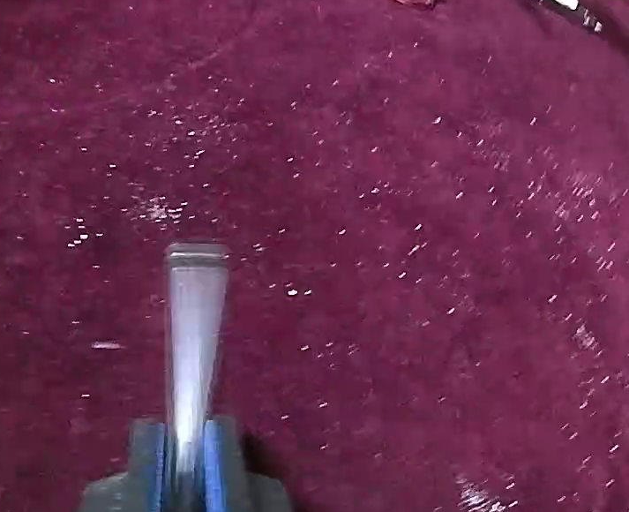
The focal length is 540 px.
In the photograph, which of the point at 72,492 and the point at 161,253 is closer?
the point at 72,492

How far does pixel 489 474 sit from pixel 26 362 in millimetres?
127

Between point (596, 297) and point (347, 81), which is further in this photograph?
point (347, 81)

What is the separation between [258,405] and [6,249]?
0.298 feet

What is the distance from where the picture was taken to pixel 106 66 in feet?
0.695

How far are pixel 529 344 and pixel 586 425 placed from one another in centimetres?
3.2

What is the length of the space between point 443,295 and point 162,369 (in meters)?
0.087

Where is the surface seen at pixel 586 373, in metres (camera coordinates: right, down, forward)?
(0.090, 0.035, 0.158)

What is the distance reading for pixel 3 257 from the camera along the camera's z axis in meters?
0.144

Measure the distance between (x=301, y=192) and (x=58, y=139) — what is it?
9.1 cm

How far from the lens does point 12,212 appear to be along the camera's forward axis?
0.155m

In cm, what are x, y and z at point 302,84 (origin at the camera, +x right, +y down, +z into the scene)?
(-0.3, -7.2, 22.2)

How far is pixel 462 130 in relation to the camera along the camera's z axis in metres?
0.222

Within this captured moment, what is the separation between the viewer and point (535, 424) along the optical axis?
143 millimetres

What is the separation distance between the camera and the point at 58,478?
10.9 centimetres

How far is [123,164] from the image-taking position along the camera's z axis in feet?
0.578

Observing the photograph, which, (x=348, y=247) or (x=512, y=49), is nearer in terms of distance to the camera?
(x=348, y=247)

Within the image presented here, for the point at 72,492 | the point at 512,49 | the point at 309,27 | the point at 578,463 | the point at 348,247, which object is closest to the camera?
the point at 72,492

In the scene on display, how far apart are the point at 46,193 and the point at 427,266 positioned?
0.126m

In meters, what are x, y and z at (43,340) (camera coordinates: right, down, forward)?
(-0.072, 0.022, 0.131)

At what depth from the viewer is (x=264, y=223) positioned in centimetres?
16.9

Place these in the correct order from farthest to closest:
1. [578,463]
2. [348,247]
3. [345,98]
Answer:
[345,98], [348,247], [578,463]

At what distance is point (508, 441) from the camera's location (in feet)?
0.454
